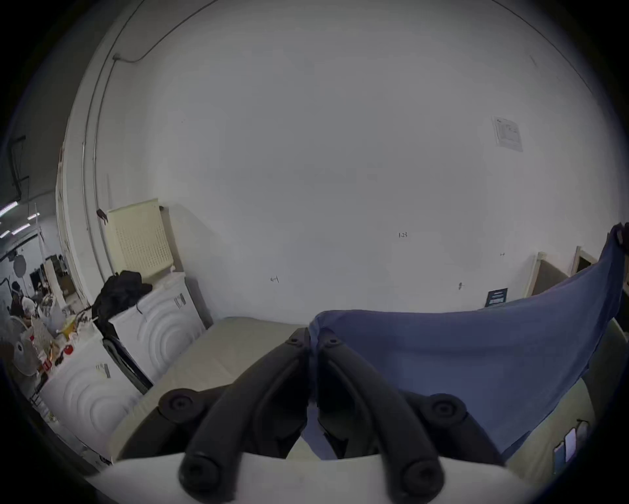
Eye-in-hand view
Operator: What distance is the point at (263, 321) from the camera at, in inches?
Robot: 40.8 in.
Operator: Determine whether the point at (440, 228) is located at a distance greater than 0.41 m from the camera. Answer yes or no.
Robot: Yes.
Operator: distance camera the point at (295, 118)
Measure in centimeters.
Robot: 66.5 cm.
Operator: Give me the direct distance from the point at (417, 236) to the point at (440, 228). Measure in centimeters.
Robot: 11.8 cm.
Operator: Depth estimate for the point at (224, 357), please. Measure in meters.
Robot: 0.743 m.
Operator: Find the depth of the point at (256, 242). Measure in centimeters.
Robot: 90.7 cm.
